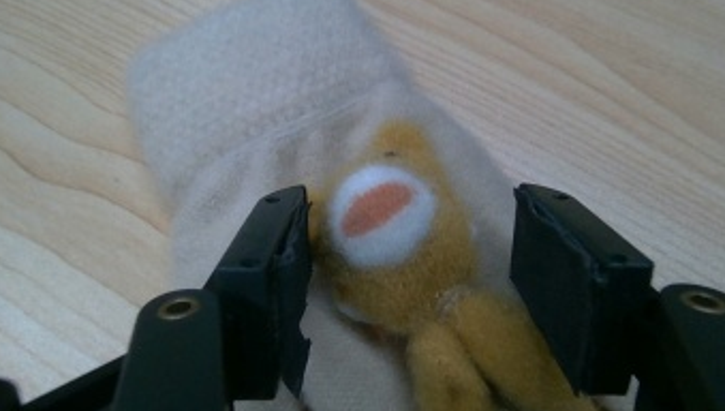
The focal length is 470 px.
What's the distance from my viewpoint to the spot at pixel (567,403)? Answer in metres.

0.085m, roughly.

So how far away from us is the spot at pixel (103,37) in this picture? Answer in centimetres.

Somewhere near 15.4cm.

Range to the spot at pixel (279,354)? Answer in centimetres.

Roughly 7.1cm.

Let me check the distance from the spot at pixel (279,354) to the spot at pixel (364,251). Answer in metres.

approx 0.025m

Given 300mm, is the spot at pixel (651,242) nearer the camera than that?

yes

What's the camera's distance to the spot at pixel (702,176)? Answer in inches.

The camera is 5.1in from the spot at pixel (702,176).

